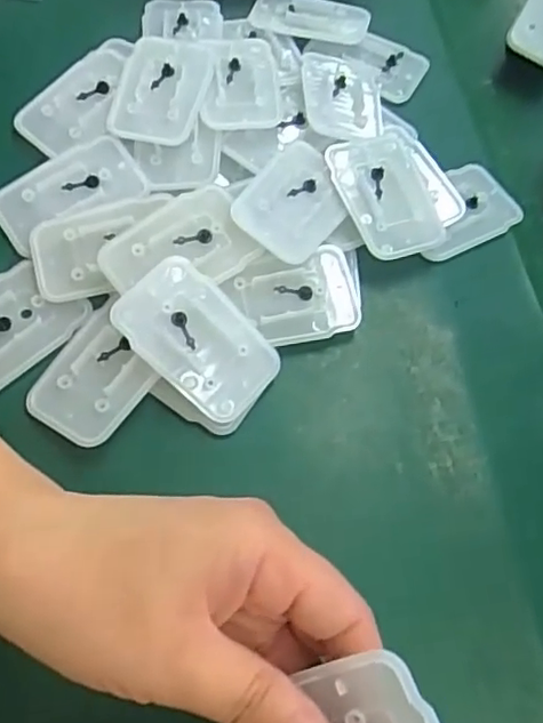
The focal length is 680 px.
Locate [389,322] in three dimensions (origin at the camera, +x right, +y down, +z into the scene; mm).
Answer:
(56, -19, 323)

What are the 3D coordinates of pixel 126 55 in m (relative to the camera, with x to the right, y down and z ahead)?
(-0.077, -0.162, 0.359)

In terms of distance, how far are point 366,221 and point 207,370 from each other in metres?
0.108

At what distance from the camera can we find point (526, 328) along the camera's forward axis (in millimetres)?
322

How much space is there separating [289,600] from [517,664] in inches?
4.69

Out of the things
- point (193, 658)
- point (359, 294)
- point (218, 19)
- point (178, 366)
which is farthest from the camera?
point (218, 19)

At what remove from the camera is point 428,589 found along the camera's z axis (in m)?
0.271

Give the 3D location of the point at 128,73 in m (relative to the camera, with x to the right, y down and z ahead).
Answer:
(-0.073, -0.148, 0.350)

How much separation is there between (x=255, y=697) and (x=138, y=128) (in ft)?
0.858

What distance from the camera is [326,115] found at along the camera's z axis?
35.2cm

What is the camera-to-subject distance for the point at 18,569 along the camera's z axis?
17.9 centimetres

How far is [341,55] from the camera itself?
378mm

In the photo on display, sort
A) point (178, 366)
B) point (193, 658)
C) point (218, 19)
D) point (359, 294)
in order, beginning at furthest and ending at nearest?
1. point (218, 19)
2. point (359, 294)
3. point (178, 366)
4. point (193, 658)

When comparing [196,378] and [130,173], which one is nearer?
[196,378]

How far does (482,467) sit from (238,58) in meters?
0.241

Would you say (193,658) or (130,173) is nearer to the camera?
(193,658)

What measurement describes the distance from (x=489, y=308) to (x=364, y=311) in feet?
0.199

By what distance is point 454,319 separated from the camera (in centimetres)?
32.3

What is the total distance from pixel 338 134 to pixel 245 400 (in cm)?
15.0

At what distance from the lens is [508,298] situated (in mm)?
327

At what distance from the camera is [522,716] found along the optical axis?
249 mm

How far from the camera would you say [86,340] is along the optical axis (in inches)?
11.71

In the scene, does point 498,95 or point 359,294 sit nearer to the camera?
point 359,294
